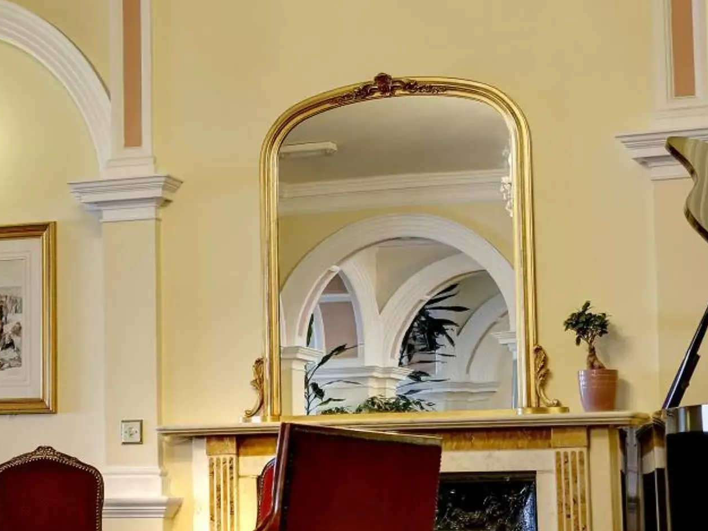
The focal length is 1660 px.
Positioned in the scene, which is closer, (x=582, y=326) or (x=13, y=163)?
(x=582, y=326)

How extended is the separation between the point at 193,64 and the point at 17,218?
3.38ft

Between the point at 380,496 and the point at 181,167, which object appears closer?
the point at 380,496

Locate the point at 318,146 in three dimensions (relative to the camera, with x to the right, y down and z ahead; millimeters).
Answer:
(-141, -466, 6573)

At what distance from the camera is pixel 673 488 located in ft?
12.7

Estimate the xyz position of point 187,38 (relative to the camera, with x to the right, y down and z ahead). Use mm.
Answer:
(-679, -923, 6798)

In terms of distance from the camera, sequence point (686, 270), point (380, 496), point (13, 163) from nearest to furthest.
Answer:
point (380, 496) < point (686, 270) < point (13, 163)

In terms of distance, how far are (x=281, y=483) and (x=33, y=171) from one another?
3.48 m

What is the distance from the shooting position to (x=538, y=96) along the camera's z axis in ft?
20.6

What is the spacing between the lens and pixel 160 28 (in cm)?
685

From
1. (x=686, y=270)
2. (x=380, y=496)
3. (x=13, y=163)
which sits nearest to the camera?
(x=380, y=496)

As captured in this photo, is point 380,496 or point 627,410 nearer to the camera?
point 380,496

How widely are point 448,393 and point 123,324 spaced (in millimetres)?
1397

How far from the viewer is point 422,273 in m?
6.30

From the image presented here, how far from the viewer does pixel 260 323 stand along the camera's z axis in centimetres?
657

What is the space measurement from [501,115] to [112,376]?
188 centimetres

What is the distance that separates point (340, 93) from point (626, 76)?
111 cm

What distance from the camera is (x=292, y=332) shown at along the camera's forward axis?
6507mm

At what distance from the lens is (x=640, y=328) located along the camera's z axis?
605 centimetres

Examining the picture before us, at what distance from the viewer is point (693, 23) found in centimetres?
606

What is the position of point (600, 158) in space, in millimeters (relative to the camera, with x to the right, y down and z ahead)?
(904, -393, 6161)

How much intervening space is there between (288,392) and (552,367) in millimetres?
1043

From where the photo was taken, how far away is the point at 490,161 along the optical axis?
20.7 feet
